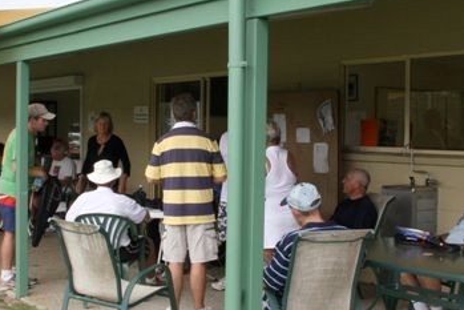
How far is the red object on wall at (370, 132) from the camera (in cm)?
662.1
